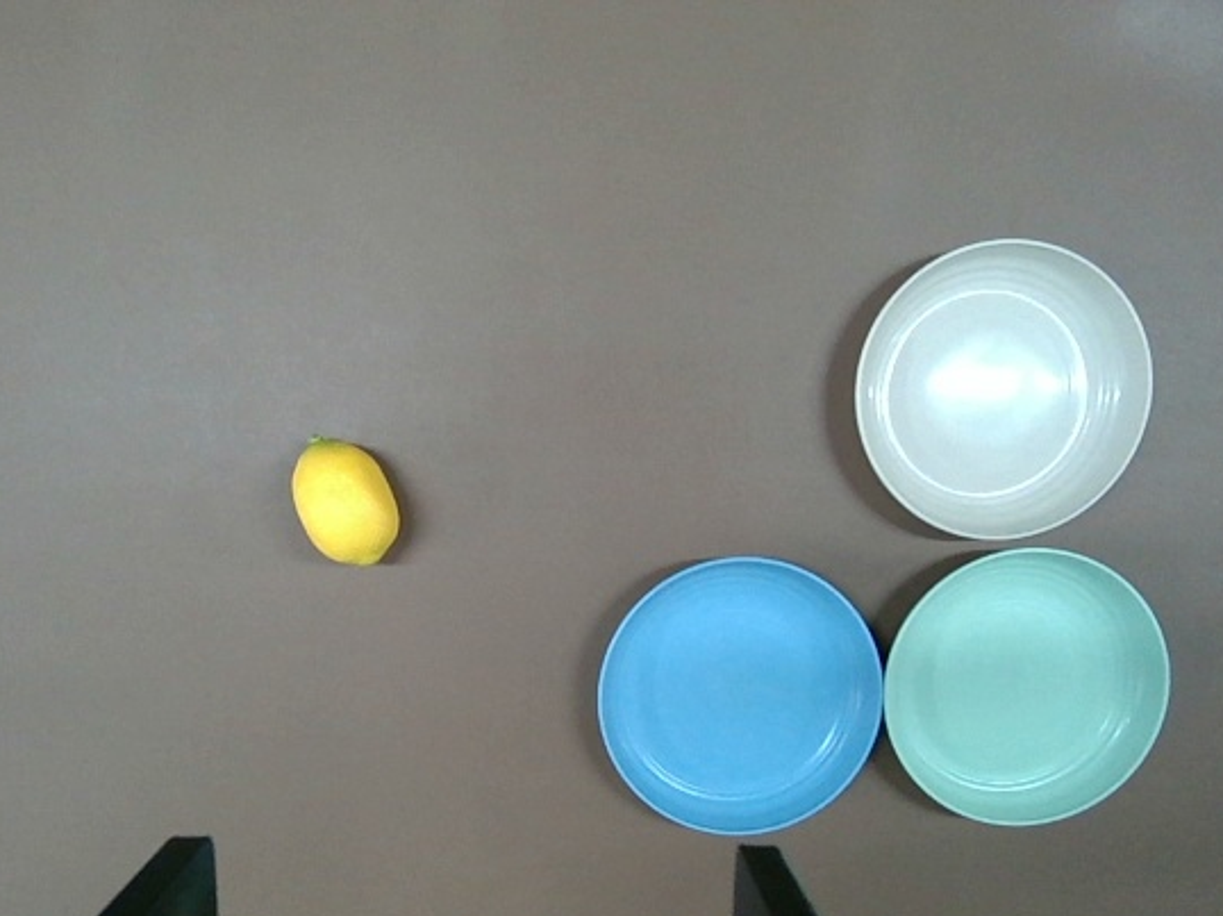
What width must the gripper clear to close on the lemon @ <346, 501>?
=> 6.1 centimeters
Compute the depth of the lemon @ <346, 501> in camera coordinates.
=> 56.8 centimeters
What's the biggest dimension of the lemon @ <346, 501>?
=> 9.4 centimeters
